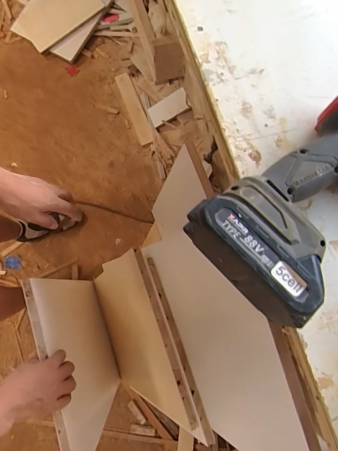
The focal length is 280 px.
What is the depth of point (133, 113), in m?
1.191
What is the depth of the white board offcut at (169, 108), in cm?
111.6
